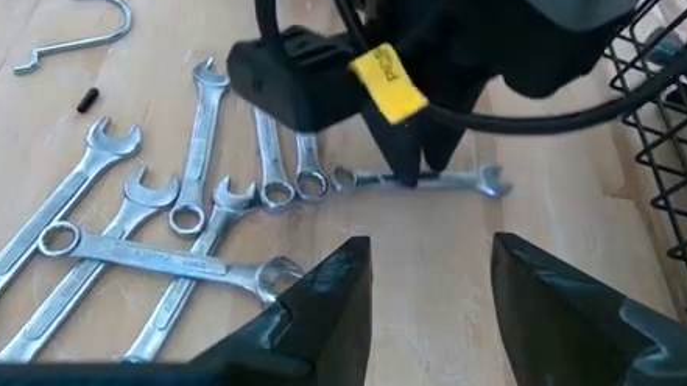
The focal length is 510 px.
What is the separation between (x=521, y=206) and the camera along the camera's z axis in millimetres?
293

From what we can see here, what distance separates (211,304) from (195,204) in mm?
48

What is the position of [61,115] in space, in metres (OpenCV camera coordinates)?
(-0.139, -0.038, 0.256)

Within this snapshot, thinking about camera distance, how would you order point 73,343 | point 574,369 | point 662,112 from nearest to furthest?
point 574,369
point 73,343
point 662,112

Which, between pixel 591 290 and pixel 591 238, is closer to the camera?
pixel 591 290

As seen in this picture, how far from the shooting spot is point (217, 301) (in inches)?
8.94

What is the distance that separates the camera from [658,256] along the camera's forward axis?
29.8 cm

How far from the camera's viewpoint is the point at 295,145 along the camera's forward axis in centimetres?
28.0

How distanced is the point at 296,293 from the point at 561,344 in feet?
0.130

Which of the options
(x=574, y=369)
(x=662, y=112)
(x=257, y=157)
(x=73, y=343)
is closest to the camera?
(x=574, y=369)

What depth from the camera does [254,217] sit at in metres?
0.252

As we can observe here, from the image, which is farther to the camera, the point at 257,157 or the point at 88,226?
the point at 257,157

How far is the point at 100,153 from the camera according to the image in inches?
9.76

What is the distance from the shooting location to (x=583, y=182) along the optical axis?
31.5 centimetres

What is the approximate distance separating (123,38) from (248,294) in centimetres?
16.7

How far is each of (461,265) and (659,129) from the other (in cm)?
21.8

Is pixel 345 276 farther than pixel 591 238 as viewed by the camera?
No

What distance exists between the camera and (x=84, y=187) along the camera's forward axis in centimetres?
23.9

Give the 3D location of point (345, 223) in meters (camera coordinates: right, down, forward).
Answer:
(0.001, 0.015, 0.261)

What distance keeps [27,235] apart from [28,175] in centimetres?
3.2

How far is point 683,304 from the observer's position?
0.283 metres

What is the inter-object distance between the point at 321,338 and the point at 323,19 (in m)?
0.302

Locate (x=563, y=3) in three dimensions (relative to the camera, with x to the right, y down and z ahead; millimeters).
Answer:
(77, -66, 169)
